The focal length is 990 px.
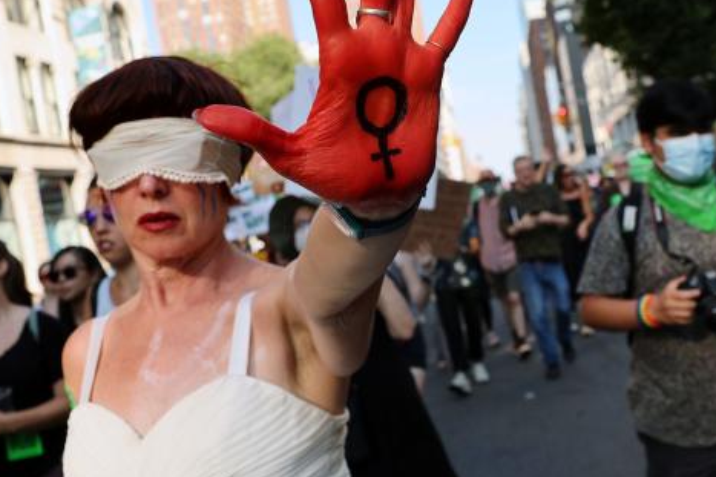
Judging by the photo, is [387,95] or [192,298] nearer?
[387,95]

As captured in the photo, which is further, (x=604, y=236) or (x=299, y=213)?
(x=299, y=213)

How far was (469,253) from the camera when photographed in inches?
431

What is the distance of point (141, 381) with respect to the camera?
1701 mm

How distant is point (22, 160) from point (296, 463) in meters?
27.5

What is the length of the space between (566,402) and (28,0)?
2652 centimetres

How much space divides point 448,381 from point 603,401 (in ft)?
8.14

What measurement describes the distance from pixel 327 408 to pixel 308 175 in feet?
1.67

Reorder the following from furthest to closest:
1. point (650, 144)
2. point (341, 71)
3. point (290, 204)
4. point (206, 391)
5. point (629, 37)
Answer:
point (629, 37)
point (290, 204)
point (650, 144)
point (206, 391)
point (341, 71)

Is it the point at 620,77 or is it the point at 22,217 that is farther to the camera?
the point at 620,77

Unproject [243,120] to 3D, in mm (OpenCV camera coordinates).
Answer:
(-136, -139, 1185)

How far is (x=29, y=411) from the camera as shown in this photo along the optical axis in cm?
350

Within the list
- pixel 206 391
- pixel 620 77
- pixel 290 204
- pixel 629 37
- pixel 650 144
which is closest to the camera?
pixel 206 391

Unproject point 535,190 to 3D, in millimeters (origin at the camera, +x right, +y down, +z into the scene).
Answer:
(1655, -438, 9152)

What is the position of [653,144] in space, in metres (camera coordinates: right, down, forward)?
(0.94, -0.30, 3.14)

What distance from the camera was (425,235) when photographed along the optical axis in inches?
219

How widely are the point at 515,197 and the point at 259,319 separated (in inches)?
310

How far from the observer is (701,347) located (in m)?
2.96

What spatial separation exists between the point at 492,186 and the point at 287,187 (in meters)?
6.02

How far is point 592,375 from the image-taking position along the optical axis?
8540 mm

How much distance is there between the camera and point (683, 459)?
297cm

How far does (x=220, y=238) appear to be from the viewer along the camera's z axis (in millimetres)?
1779

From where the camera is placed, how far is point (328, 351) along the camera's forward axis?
4.83 ft
